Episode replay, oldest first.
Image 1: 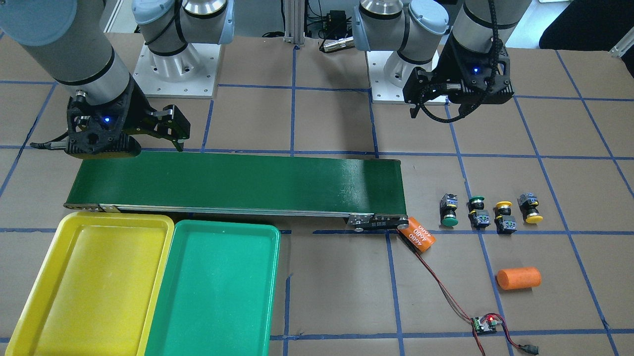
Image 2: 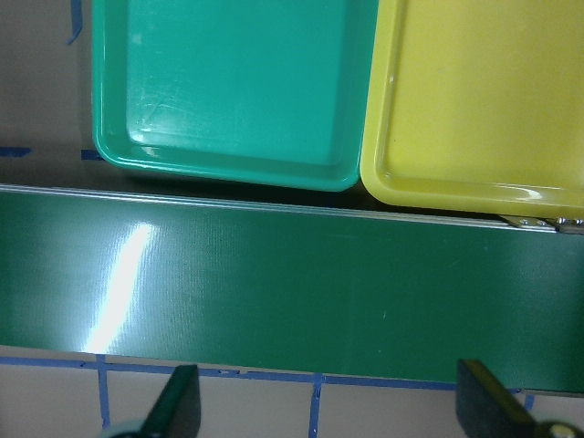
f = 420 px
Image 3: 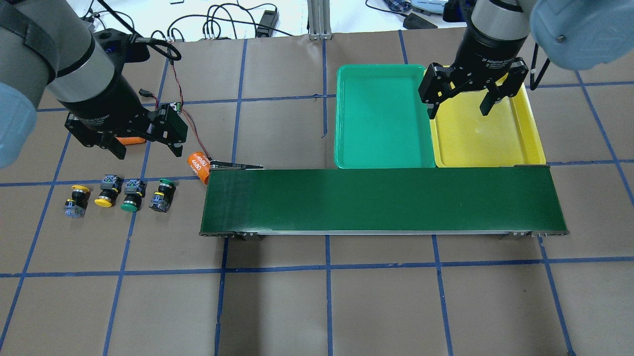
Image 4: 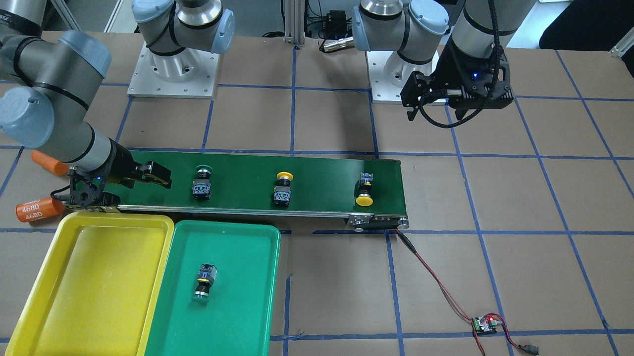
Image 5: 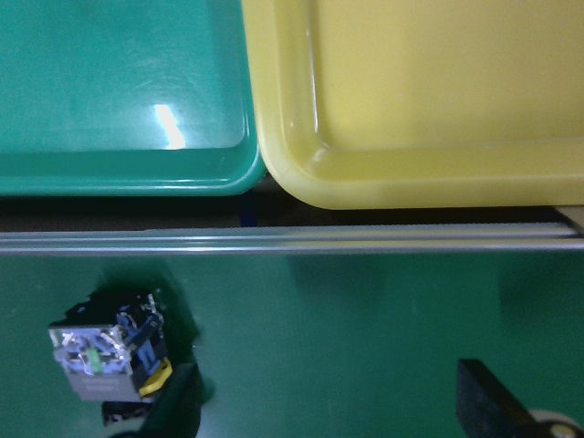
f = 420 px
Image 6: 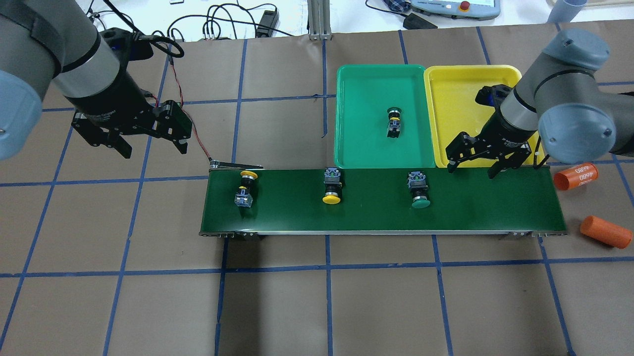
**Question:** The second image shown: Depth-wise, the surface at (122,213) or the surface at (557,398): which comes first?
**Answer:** That's the surface at (122,213).

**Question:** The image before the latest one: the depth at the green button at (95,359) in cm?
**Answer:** 20.2 centimeters, roughly.

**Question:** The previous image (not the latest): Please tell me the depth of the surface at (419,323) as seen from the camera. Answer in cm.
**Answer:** Looks like 17.2 centimeters.

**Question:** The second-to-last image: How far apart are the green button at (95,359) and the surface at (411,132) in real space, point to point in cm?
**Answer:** I get 19.0 centimeters.

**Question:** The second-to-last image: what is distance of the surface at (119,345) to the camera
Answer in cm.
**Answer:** Estimated at 19.5 centimeters.

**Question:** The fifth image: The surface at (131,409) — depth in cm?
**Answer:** It's 21.6 centimeters away.

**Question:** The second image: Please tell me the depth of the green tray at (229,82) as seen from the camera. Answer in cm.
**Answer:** Around 39.5 centimeters.

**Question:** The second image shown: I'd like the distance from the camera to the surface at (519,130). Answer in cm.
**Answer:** 39.6 centimeters.

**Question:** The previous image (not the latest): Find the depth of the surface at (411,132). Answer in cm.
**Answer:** Depth: 21.3 centimeters.

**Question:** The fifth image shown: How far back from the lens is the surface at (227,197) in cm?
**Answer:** Approximately 24.6 centimeters.

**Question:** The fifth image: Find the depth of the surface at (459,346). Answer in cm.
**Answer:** 17.1 centimeters from the camera.

